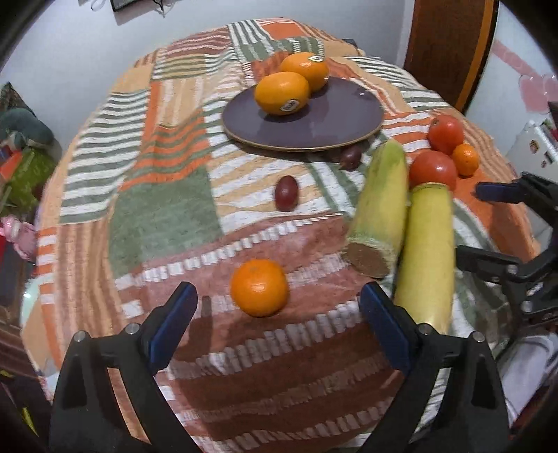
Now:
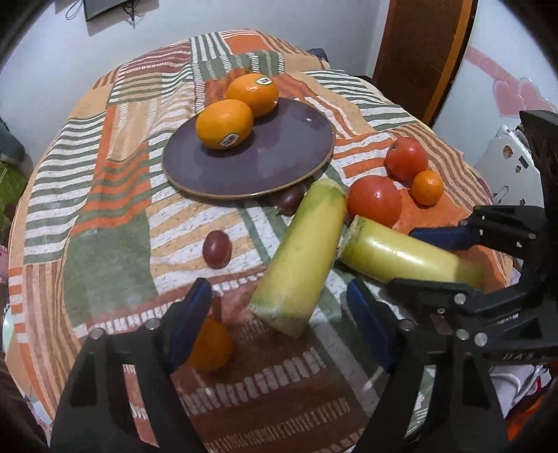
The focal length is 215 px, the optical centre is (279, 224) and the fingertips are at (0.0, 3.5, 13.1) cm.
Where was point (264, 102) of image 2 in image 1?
[317, 77]
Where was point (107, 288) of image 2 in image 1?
[164, 232]
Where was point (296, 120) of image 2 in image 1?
[348, 94]
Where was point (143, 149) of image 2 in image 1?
[196, 115]
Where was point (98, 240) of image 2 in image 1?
[152, 194]
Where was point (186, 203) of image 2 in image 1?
[251, 157]
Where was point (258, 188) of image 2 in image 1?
[322, 143]
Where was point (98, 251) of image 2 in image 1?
[153, 202]
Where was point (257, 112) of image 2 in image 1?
[312, 85]
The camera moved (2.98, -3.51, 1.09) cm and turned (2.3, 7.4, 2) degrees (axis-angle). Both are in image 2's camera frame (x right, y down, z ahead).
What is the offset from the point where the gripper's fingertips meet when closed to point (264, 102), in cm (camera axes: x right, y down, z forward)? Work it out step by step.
In image 1: (317, 77)
Lens distortion: too large to triangulate
Depth ≈ 22.7 cm
Right of the camera ≈ -1.8 cm
Down from the camera ≈ -14.7 cm
From the fingertips = (right, down, depth) − fingertips = (-1.8, -14.7, 22.7) − (0.0, 3.5, 13.1) = (-1.8, -18.2, 9.6) cm
If I closed now, would that point be between the fingertips? no
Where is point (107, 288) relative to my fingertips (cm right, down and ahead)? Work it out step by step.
In image 1: (164, 232)
Lens distortion: too large to triangulate
Depth ≈ 12.4 cm
Right of the camera ≈ -13.7 cm
Down from the camera ≈ 5.0 cm
From the fingertips = (right, down, depth) − fingertips = (-13.7, 5.0, 12.4) − (0.0, 3.5, 13.1) = (-13.7, 1.5, -0.7) cm
If I closed now, would that point be between the fingertips? no
